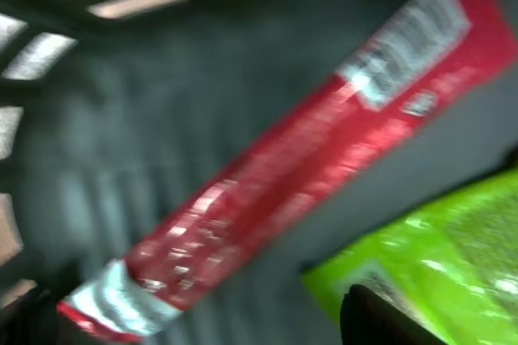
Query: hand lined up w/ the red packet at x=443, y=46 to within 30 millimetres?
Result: no
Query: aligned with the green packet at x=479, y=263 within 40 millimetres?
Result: no
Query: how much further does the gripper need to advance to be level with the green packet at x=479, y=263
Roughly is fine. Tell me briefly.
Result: 18 millimetres forward.
